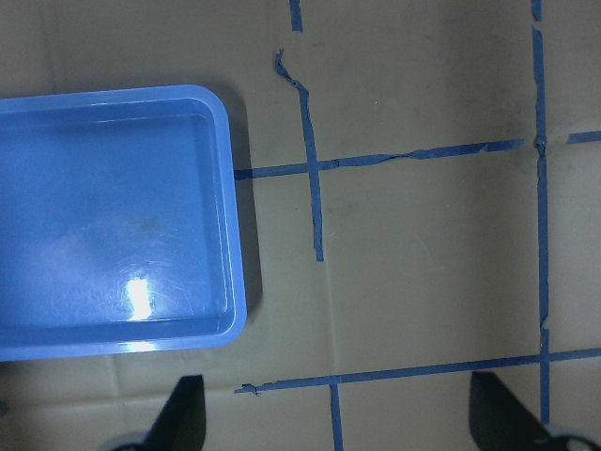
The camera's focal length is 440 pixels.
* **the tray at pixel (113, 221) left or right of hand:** Left.
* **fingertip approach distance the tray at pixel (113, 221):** 309 millimetres.
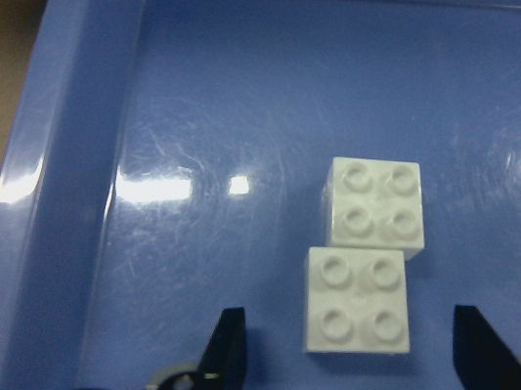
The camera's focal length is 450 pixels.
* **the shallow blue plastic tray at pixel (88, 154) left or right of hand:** Left.
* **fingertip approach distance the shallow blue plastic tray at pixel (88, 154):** 10 millimetres.
